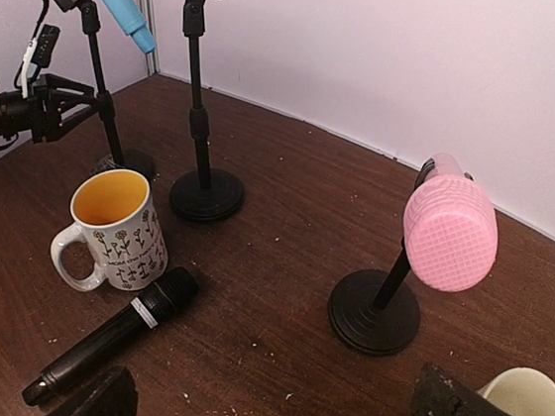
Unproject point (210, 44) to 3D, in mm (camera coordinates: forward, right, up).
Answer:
(719, -156, 387)

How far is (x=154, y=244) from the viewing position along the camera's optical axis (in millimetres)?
345

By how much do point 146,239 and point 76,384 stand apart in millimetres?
178

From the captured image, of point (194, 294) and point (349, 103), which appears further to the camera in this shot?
point (349, 103)

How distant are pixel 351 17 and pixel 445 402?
59.7 centimetres

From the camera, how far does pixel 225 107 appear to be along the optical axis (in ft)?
2.30

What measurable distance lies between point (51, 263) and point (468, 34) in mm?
703

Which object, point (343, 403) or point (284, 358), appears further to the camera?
point (284, 358)

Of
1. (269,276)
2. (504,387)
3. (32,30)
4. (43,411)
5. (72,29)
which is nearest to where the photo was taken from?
(504,387)

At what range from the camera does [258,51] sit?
666 millimetres

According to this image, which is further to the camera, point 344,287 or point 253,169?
point 253,169

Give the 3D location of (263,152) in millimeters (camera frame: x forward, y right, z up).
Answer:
(584, -25, 98)

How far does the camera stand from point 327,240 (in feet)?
1.47

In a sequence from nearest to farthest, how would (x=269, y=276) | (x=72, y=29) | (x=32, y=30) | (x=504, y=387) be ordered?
1. (x=504, y=387)
2. (x=269, y=276)
3. (x=32, y=30)
4. (x=72, y=29)

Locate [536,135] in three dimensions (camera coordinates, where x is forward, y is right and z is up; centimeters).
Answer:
(43.7, 43.2, 12.1)

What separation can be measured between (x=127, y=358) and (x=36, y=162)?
45.4 centimetres

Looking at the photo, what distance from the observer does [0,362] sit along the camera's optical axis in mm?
271

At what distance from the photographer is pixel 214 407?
28.3 cm

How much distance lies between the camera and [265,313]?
14.38 inches

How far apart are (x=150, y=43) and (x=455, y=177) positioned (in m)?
0.39

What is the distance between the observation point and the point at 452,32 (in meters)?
0.44

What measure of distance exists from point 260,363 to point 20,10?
787 mm

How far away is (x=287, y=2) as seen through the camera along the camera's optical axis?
0.56 meters
